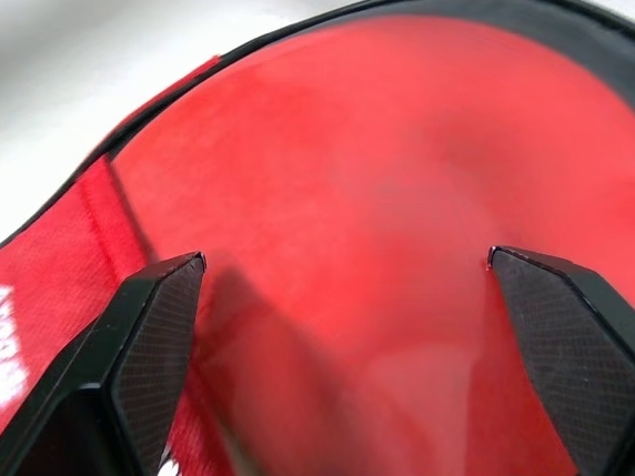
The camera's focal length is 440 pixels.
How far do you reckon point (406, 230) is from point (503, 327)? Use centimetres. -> roughly 3.2 centimetres
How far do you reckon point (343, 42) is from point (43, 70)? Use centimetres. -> roughly 14.7 centimetres
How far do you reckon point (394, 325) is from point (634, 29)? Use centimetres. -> roughly 12.5 centimetres
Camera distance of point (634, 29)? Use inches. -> roughly 5.5 inches
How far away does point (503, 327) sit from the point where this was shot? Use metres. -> roughly 0.100 metres
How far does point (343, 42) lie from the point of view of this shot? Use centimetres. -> roughly 14.4 centimetres
